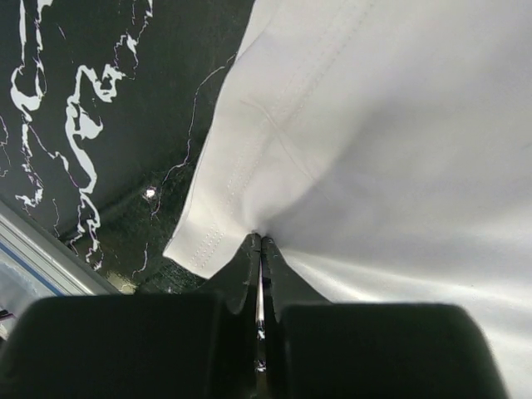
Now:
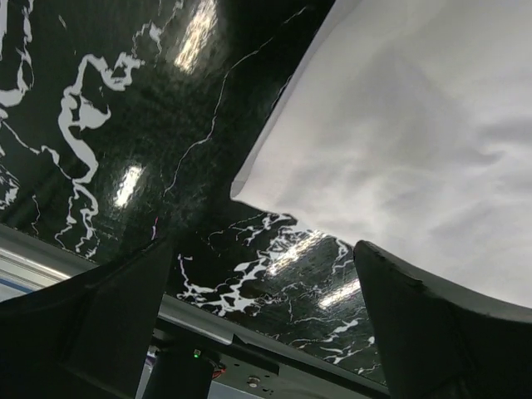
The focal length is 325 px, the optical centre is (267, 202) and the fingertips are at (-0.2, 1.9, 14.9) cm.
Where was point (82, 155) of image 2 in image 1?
[84, 164]
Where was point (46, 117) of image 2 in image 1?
[57, 124]
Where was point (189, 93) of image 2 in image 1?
[166, 111]
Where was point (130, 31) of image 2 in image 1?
[111, 41]
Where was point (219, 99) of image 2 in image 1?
[192, 119]
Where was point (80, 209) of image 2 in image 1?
[86, 219]
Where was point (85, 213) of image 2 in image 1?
[90, 224]
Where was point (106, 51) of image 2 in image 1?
[95, 62]
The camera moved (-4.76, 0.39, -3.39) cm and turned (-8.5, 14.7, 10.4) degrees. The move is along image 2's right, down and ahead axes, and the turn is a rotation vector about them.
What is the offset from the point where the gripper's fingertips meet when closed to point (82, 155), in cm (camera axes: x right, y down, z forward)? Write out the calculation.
Same point in image 1: (84, 164)
Lens distortion: small
Without the rotation = (84, 164) rotated by (8.5, -14.7, -10.4) degrees = (-65, 151)
Disparity in x = -65 - 82 = -147 px
Pixels from centre = -65 - 267 = -332 px
Depth = (focal length * move right - pixels from centre * move ahead) / disparity = (325 * (-4.76) - (-332) * (-3.39)) / (-147) = (-1547 - 1125.48) / (-147) = -2672.48 / (-147) = 18.2 cm
Right of the camera = (x - centre x) * depth / focal length = (82 - 267) * 18.2 / 325 = -10.4 cm
Down from the camera = (y - centre y) * depth / focal length = (155 - 202) * 18.2 / 325 = -2.6 cm
From the fingertips = (right, down, depth) - fingertips = (-10.4, -2.6, 18.2) - (-0.2, 1.9, 14.9) = (-10.2, -4.5, 3.3) cm
Would closing now pinch that exact spot? no
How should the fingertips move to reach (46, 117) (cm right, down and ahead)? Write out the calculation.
Same point in image 1: (57, 124)
Lens distortion: small
Without the rotation = (57, 124) rotated by (8.5, -14.7, -10.4) degrees = (-124, 104)
Disparity in x = -124 - 46 = -170 px
Pixels from centre = -124 - 267 = -391 px
Depth = (focal length * move right - pixels from centre * move ahead) / disparity = (325 * (-4.76) - (-391) * (-3.39)) / (-170) = (-1547 - 1325.49) / (-170) = -2872.49 / (-170) = 16.9 cm
Right of the camera = (x - centre x) * depth / focal length = (46 - 267) * 16.9 / 325 = -11.5 cm
Down from the camera = (y - centre y) * depth / focal length = (117 - 202) * 16.9 / 325 = -4.4 cm
From the fingertips = (right, down, depth) - fingertips = (-11.5, -4.4, 16.9) - (-0.2, 1.9, 14.9) = (-11.3, -6.3, 2.0) cm
Would closing now pinch that exact spot? no
